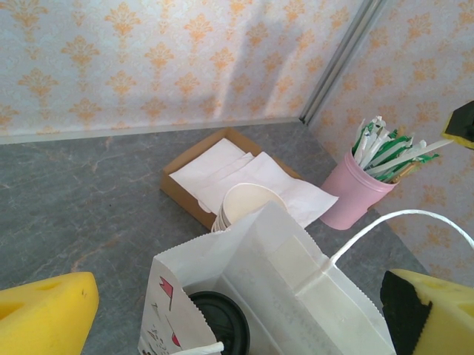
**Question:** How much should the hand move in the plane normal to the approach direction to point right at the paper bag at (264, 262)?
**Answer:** Right 26 millimeters, down 125 millimeters.

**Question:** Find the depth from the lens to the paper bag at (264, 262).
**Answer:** 283 millimeters.

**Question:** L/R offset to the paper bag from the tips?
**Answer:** Right 26 millimeters.

